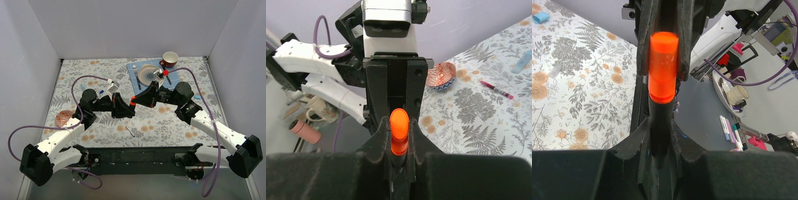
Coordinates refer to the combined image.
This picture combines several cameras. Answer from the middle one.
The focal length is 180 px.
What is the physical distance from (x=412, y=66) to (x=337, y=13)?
0.56 m

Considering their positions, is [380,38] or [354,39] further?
[354,39]

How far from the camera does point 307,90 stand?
0.47 m

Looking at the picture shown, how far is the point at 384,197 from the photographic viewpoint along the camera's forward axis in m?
0.07

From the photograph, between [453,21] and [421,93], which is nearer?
[421,93]

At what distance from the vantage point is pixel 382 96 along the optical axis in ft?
0.61

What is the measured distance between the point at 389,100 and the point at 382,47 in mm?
60

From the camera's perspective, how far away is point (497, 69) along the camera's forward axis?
1.822ft

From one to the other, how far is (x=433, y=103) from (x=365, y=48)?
45.5 cm

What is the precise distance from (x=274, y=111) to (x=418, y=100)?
2.77 metres

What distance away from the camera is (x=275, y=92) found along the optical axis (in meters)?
2.51

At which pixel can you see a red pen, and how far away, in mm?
[497,89], 501 mm

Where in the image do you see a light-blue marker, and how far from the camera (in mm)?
(523, 61), 507 mm

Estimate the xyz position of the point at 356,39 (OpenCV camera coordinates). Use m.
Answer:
(-0.060, -0.084, 0.245)

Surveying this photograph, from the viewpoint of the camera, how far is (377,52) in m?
0.19

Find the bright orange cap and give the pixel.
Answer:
(399, 130)

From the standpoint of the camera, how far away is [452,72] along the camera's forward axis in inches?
24.03

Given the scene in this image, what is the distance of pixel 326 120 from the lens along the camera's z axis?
2.885 feet

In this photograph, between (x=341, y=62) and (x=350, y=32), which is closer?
(x=350, y=32)

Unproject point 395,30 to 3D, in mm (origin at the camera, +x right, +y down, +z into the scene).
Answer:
(-3, -65, 163)
